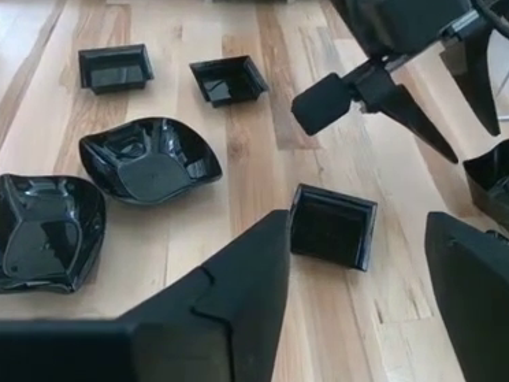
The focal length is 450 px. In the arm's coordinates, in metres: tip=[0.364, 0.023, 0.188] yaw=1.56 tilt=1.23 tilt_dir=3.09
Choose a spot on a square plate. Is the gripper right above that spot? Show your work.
Square plate: pixel (333, 226)
Spot straight below the gripper: below the image
Gap right in the image: about 0.021 m
Gap up in the image: about 0.146 m
Image right, in the arm's axes = (cos(yaw), sin(yaw)) = (cos(1.56), sin(1.56)) = (0.011, 1.000)
Image up, in the arm's axes = (-sin(yaw), cos(yaw)) = (-1.000, 0.011)
Move = gap right * image right + gap up * image up = 0.021 * (0.011, 1.000) + 0.146 * (-1.000, 0.011) = (-0.146, 0.023) m
Goal = tip + move = (0.364, 0.023) + (-0.146, 0.023) = (0.218, 0.046) m
Length of the move = sqrt((-0.146)^2 + 0.023^2) = 0.148 m
Lined up (within 0.02 m)? 0.148 >= 0.02, so no
